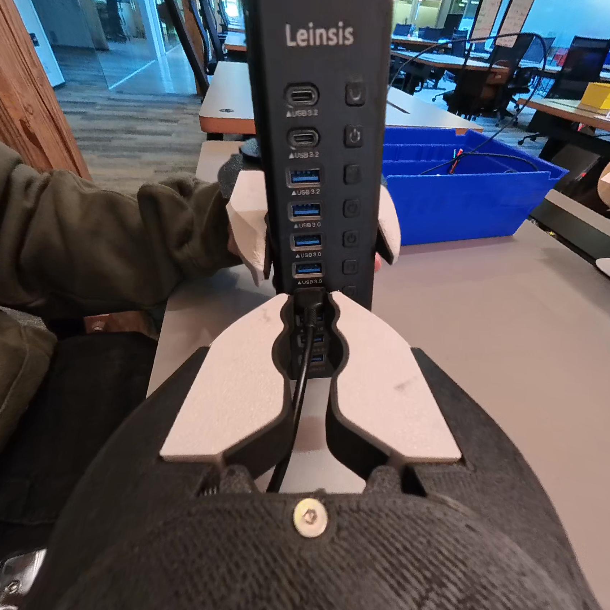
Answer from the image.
what depth is the point at (26, 145) at
(Unit: centimeters) Leave out the unit. 62.5
What is the distance between the camera and the point at (291, 489)? (Unit: centimeters) Leave out the unit. 18.8
What's the length of the vector from the point at (291, 489) to the point at (217, 379)? (Unit: centimeters) Leave out the unit. 14.7
